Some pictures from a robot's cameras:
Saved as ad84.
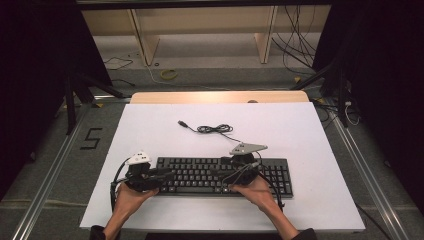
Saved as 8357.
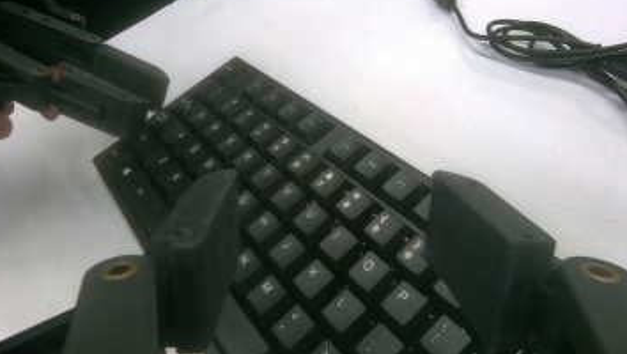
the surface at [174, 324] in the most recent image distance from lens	2.7 inches
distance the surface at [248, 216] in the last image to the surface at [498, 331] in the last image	5.4 inches
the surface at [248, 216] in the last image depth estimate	7.6 inches
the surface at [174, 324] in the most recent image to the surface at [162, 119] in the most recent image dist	8.5 inches
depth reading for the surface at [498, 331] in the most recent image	3.0 inches
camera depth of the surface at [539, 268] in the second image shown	2.9 inches
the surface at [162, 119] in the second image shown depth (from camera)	10.2 inches
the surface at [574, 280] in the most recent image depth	2.6 inches
